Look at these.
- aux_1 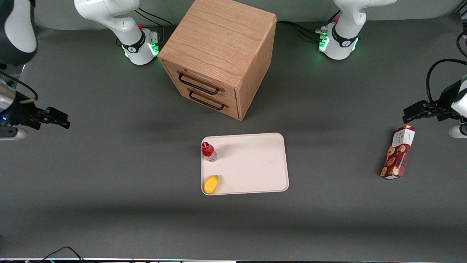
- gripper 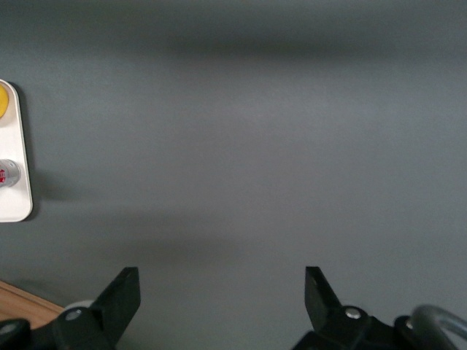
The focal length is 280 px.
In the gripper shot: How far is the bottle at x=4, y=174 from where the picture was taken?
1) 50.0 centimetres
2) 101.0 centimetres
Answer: 1)
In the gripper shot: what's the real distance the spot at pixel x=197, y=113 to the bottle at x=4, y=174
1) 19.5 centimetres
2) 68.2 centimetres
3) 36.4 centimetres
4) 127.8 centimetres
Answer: 3)
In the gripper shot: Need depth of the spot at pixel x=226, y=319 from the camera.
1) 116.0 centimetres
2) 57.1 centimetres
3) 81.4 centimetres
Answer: 2)
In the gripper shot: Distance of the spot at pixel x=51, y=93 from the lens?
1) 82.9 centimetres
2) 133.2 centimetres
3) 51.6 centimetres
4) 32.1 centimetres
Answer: 3)
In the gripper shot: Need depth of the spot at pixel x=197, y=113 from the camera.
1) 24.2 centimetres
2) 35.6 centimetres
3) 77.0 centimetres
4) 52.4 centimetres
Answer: 4)
